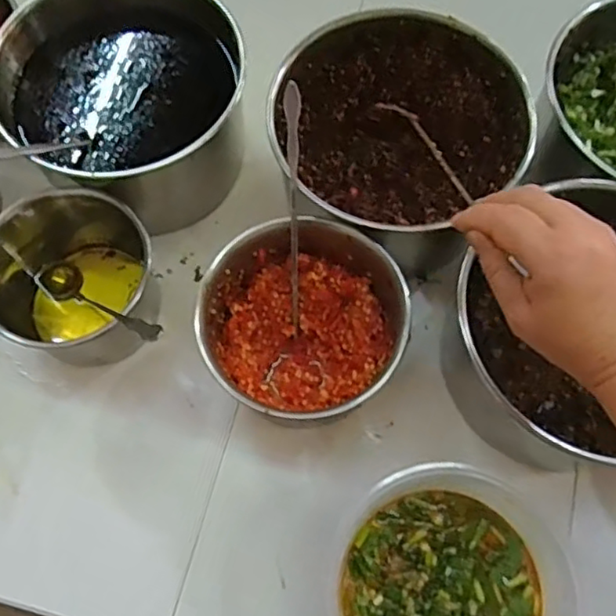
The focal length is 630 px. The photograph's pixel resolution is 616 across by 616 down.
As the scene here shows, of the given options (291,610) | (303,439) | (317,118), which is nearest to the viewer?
(291,610)

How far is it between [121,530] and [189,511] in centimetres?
5.7

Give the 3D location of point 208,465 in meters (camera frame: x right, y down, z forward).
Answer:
(-0.086, 0.135, 0.537)

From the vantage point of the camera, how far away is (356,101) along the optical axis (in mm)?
602

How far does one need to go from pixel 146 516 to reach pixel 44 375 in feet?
0.517

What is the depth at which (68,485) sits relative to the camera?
0.525 meters

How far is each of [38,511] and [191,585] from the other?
0.142 meters

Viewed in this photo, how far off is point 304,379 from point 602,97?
0.374 metres

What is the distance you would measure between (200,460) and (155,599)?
4.46 inches

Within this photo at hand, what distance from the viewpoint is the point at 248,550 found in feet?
1.677

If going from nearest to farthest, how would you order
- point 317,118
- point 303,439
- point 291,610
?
point 291,610 < point 303,439 < point 317,118

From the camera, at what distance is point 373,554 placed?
45.1 cm

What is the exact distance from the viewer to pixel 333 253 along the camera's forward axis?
0.528 m

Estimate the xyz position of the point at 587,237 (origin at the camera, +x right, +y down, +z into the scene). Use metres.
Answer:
(0.151, -0.038, 0.342)

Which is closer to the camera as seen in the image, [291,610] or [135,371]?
[291,610]

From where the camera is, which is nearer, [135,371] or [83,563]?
[83,563]

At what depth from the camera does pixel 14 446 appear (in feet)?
1.771

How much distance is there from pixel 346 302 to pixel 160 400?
0.187m

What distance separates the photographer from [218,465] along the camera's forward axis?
53.6 centimetres

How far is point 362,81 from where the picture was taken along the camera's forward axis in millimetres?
595

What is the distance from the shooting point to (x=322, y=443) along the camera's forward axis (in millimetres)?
540

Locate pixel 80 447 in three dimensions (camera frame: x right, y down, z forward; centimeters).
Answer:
(-19.6, 12.0, 53.7)

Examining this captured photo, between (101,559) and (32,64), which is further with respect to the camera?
(32,64)
